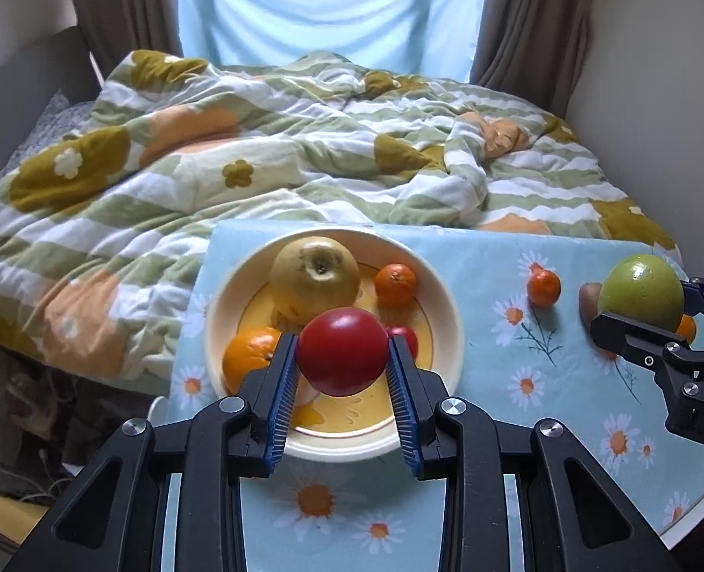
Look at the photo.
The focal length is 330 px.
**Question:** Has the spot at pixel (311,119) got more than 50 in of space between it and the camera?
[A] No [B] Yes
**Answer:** A

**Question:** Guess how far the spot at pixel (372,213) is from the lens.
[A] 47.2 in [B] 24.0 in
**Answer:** B

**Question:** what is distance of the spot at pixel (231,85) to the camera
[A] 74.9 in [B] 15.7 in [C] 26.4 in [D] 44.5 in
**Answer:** C

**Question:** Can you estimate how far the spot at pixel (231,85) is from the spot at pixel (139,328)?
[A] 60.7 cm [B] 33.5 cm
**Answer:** A

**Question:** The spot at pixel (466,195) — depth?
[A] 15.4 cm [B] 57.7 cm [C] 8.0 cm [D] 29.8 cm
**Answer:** B

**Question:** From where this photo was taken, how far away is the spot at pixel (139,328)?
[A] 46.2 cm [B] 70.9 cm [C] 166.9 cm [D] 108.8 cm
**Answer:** A

